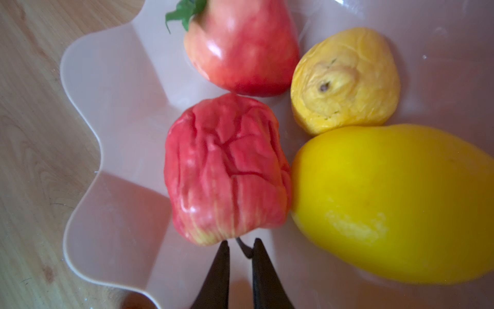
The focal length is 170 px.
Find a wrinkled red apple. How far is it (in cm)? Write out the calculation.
Position in the image: (227, 168)
Endpoints: (206, 99), (241, 234)
Size in the image = sqrt((241 - 206)**2 + (234 - 99)**2) = 139 px
Physical size ~ 5.9 cm
Distance from the camera = focal length * physical size / size in the image = 170 * 5.9 / 139 = 7.2 cm
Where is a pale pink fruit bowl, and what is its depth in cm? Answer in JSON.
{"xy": [132, 82], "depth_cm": 11.9}
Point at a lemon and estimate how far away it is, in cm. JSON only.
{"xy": [345, 82], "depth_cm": 7.4}
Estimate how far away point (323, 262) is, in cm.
10.9
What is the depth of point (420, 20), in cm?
9.8
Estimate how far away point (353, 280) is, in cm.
10.0
